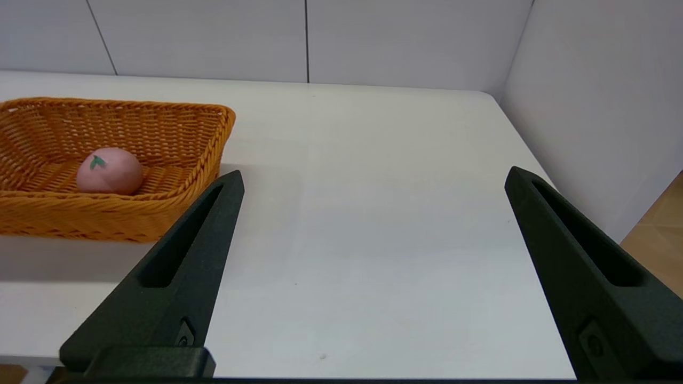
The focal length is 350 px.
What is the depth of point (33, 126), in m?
0.41
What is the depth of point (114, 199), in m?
0.31
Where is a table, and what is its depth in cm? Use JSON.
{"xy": [373, 224], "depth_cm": 39.1}
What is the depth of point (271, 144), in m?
0.50
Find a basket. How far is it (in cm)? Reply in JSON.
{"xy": [175, 138], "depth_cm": 42.9}
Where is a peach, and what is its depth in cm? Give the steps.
Location: (110, 170)
Edge pixels: (77, 168), (142, 172)
Apparent span = √((142 − 77)² + (172 − 168)²) = 65 px
True span ≈ 6.9 cm
Depth = focal length × true span / apparent span = 350 × 6.9 / 65 = 37.2 cm
